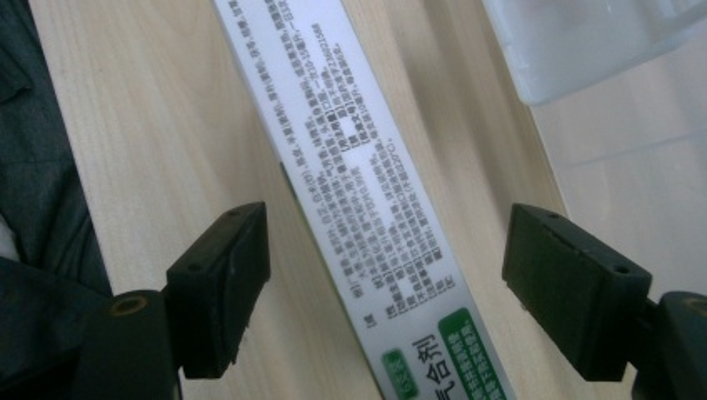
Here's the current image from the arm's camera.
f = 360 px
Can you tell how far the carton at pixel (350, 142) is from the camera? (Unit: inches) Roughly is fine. Approximately 3 inches.
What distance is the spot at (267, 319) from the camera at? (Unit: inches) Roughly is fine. 7 inches, roughly.
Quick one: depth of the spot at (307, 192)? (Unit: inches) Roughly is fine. It's 3 inches away.
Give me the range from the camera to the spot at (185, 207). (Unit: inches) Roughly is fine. Depth: 7 inches.
